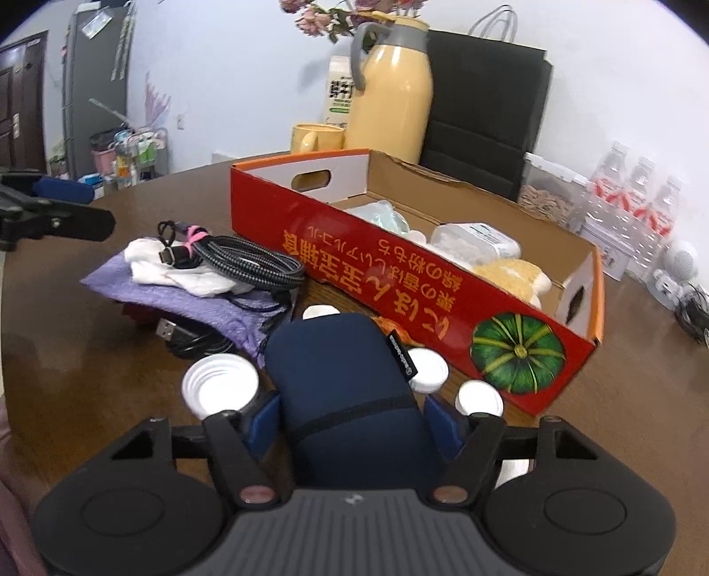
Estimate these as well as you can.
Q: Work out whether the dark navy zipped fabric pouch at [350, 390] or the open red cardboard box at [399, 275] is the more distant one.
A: The open red cardboard box is more distant.
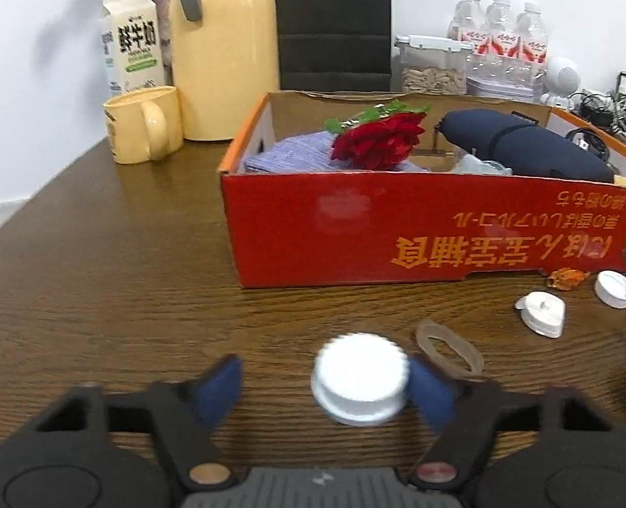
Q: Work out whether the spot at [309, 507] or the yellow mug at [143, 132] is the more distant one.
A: The yellow mug at [143, 132] is more distant.
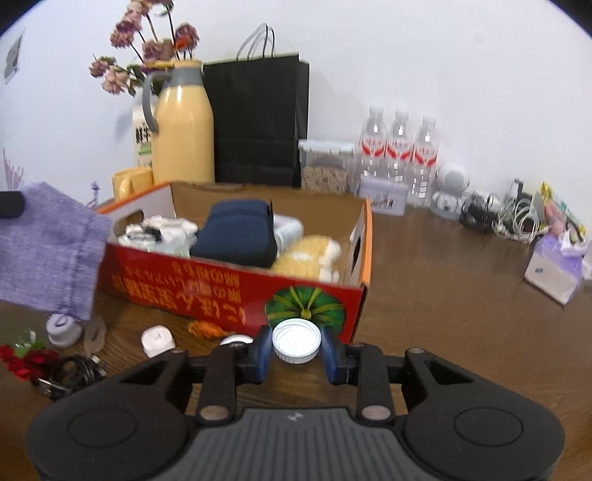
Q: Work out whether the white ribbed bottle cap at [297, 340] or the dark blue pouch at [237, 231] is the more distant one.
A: The dark blue pouch is more distant.
